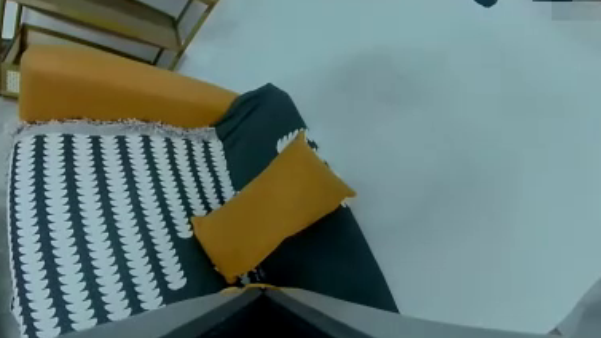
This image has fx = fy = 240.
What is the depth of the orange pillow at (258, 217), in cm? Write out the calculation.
Physical size ≈ 34.8 cm
Endpoints: (209, 257), (326, 165)
Size in the image = √((326 − 209)² + (257 − 165)²) = 149 px
Depth = focal length × physical size ÷ size in the image = 240 × 34.8 ÷ 149 = 56.1 cm
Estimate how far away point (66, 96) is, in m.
0.42
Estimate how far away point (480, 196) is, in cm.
46.9
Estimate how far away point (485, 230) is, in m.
0.46
